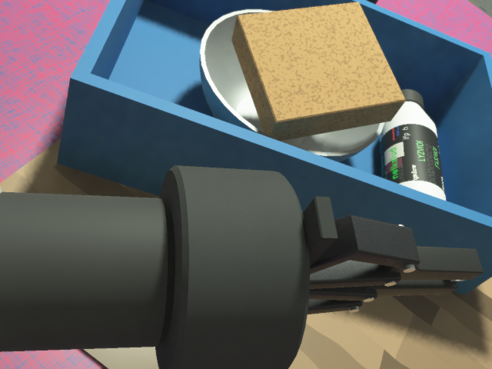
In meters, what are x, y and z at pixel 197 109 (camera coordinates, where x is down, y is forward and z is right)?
(-0.056, 0.418, -0.036)

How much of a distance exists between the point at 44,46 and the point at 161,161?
14.9 centimetres

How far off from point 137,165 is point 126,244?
164mm

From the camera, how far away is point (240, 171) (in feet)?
0.684

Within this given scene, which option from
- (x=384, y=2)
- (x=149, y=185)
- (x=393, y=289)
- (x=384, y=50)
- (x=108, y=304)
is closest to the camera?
(x=108, y=304)

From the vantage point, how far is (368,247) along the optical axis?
196 mm

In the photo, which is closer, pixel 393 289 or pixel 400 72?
pixel 393 289

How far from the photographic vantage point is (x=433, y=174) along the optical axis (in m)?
0.399

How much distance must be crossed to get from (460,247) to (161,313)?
0.246 metres

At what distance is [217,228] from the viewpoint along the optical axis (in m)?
0.180

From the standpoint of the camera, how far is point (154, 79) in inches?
16.54

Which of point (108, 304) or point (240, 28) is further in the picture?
point (240, 28)

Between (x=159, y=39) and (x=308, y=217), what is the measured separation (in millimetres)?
304

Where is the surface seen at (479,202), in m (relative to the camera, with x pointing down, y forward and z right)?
(0.013, 0.412, 0.173)

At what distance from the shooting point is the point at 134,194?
357 millimetres

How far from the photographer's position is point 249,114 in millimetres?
428

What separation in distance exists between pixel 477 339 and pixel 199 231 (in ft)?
0.943

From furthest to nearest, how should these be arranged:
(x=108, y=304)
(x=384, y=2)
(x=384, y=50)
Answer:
(x=384, y=2) > (x=384, y=50) > (x=108, y=304)

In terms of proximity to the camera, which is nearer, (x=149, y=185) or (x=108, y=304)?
(x=108, y=304)

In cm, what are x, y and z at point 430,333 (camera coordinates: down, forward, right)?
(10.0, 37.5, 12.5)

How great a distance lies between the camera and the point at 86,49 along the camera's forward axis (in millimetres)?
311

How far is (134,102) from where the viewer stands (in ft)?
0.991

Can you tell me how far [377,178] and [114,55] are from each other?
0.201 metres
